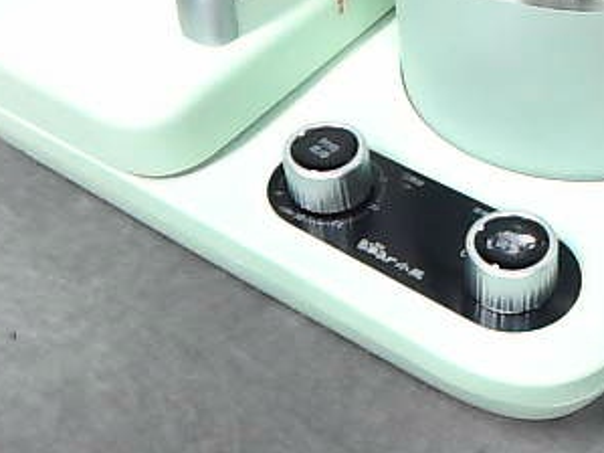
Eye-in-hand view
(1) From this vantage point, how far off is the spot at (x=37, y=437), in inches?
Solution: 14.6 in
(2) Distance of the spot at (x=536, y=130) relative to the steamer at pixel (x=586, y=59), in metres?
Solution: 0.038 m
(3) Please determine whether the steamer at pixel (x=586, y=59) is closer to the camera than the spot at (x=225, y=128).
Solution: yes
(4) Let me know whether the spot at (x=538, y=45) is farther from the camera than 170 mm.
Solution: yes
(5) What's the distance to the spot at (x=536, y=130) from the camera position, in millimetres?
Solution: 339 mm
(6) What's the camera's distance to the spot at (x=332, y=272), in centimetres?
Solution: 33.9 cm
